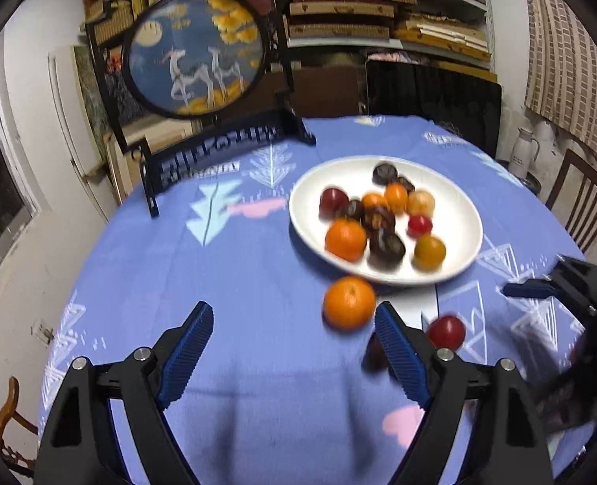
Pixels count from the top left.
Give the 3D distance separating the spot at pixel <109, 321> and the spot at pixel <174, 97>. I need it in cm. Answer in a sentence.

The distance separating the spot at pixel <109, 321> and the spot at pixel <174, 97> is roughly 39.9 centimetres.

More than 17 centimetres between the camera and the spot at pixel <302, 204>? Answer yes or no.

Yes

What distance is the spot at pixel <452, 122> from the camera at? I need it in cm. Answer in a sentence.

The estimated depth of the spot at pixel <452, 122> from the camera is 105.5 centimetres.

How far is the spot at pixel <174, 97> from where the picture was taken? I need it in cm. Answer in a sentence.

From the viewpoint of this photo, the spot at pixel <174, 97> is 35.5 centimetres away.

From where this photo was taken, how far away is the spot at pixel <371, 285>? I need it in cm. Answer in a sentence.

The spot at pixel <371, 285> has a depth from the camera of 23.9 centimetres.

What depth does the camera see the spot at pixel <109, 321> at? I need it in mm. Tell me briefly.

The spot at pixel <109, 321> sits 220 millimetres from the camera.

